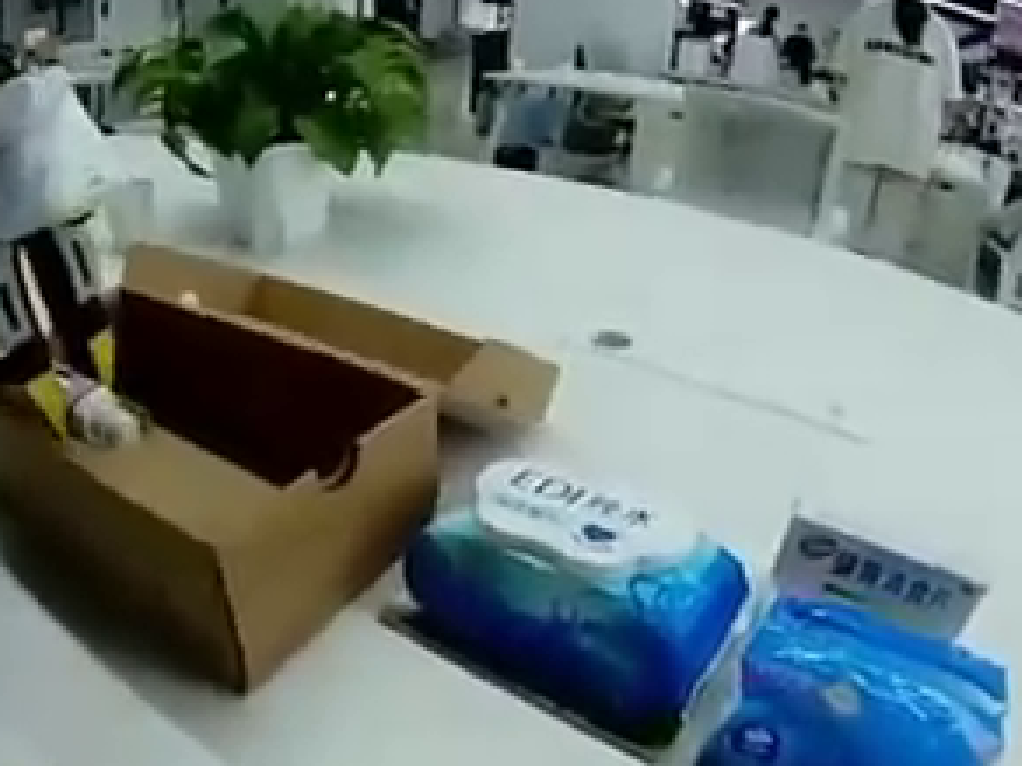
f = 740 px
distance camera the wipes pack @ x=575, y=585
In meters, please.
about 0.309 m
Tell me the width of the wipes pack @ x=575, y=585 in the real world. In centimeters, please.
about 14.0 cm
